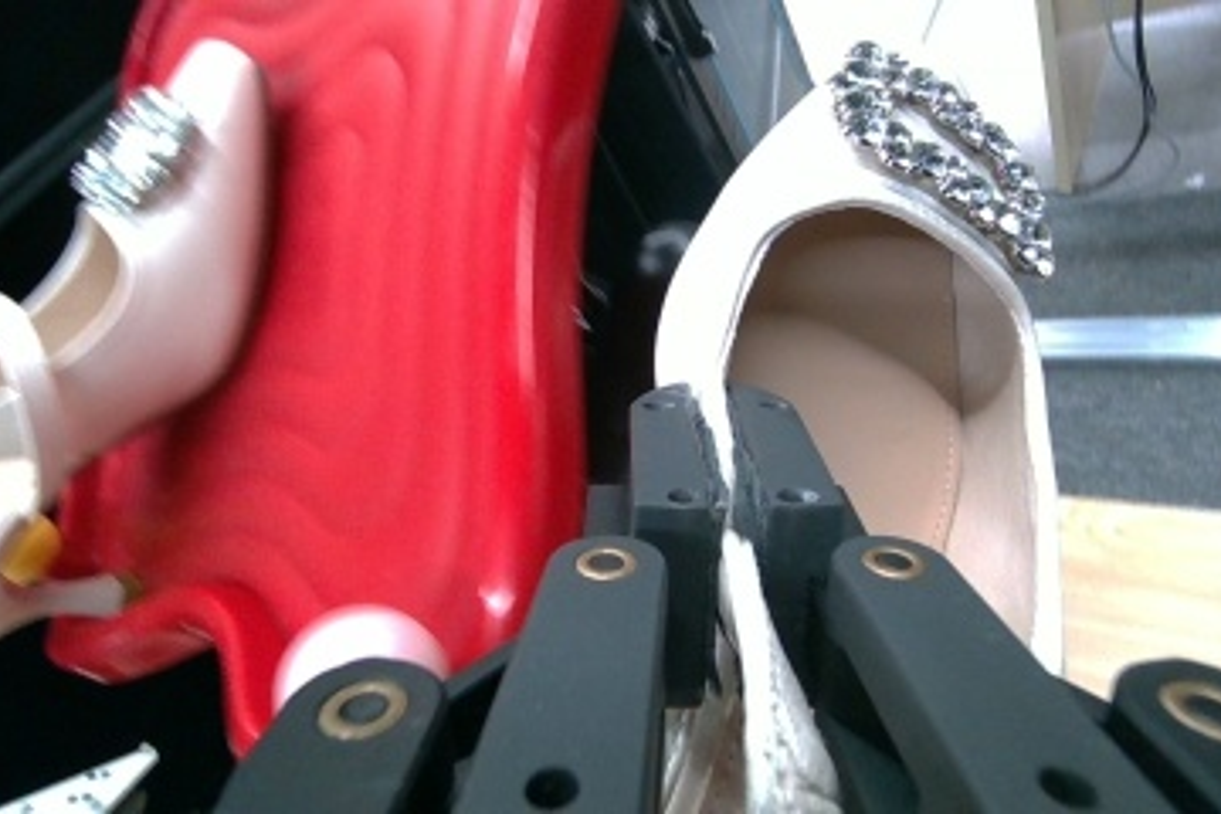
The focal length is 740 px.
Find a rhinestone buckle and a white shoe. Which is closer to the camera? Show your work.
Rhinestone buckle: pixel (130, 161), depth ≈ 23.3 cm
White shoe: pixel (846, 303), depth ≈ 16.5 cm
Compare the depths: 16.5 < 23.3
Answer: white shoe
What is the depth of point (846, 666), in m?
0.07
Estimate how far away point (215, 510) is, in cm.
25.9
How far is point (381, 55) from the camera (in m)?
0.23
